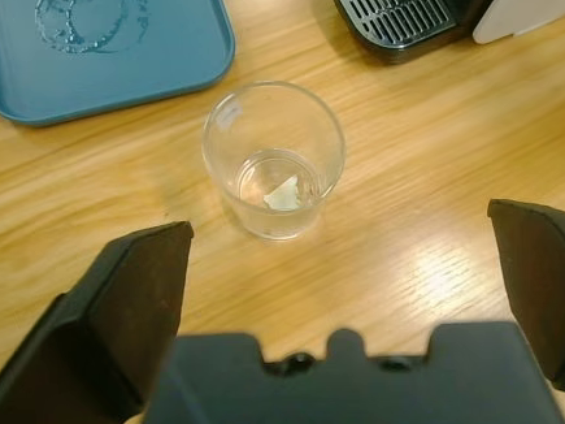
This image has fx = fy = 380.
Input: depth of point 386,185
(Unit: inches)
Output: 11.2
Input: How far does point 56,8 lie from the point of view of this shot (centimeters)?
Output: 31.4
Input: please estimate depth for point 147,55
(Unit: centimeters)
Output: 30.5
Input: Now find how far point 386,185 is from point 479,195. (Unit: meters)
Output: 0.074
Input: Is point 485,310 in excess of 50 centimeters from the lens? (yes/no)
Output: no
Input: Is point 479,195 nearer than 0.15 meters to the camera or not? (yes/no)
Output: no
